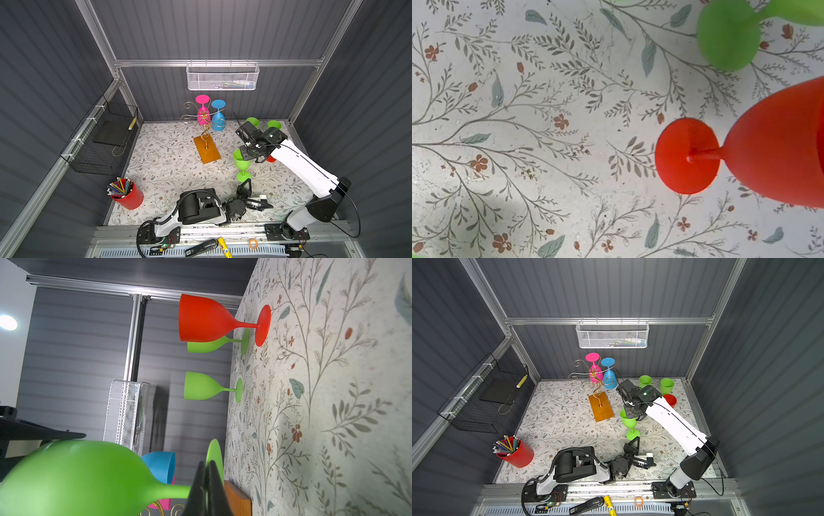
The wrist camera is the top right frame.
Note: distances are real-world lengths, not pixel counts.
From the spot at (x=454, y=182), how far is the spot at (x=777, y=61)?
Roughly 375 millimetres

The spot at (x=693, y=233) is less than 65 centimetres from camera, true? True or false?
True

